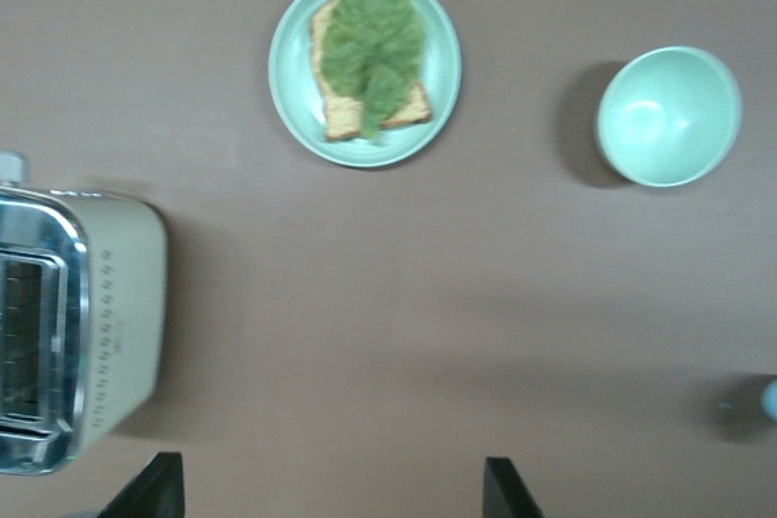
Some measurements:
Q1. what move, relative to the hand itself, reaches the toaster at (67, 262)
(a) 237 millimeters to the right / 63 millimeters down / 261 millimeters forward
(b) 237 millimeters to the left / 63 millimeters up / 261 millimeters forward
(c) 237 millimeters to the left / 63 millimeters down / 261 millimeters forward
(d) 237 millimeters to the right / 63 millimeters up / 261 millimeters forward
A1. b

